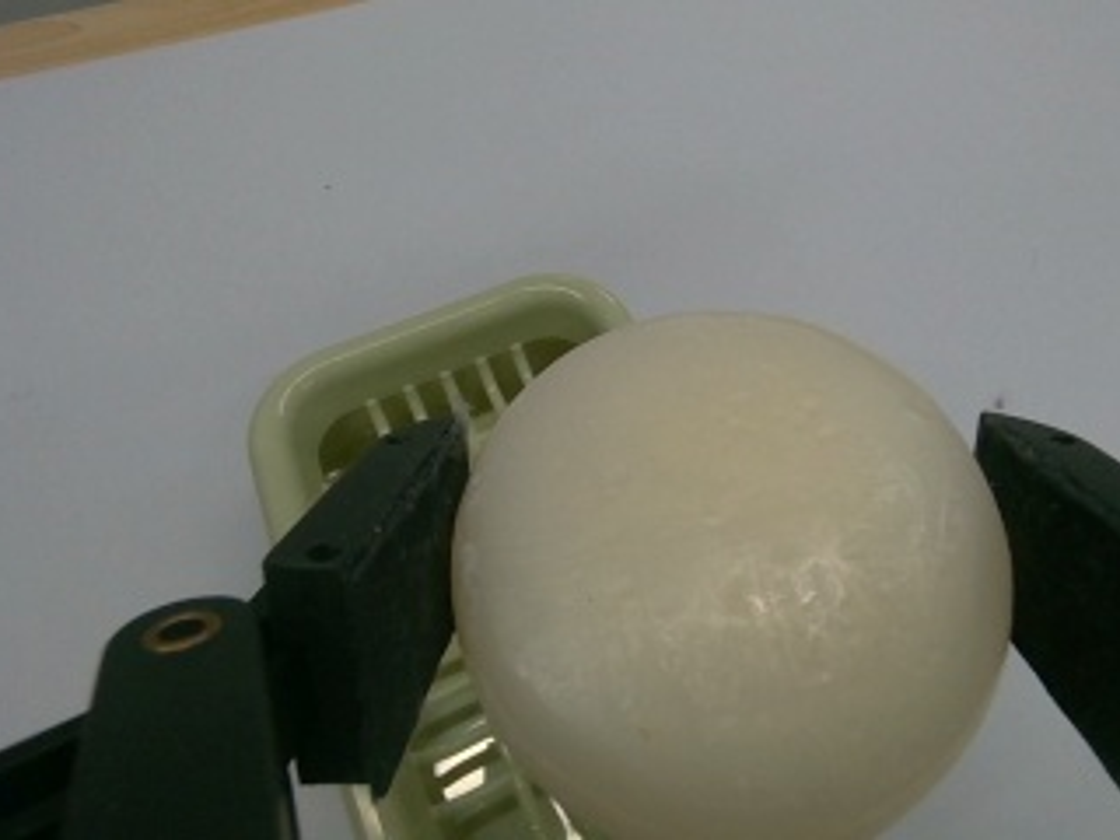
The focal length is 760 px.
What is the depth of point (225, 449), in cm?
18.7
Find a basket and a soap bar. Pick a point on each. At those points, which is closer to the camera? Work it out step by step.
Basket: at (442, 365), depth ≈ 17.2 cm
Soap bar: at (729, 568), depth ≈ 7.3 cm
Compare the depths: 7.3 < 17.2
Closer to the camera: soap bar
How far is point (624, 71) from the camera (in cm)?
26.1
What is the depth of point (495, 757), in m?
0.140
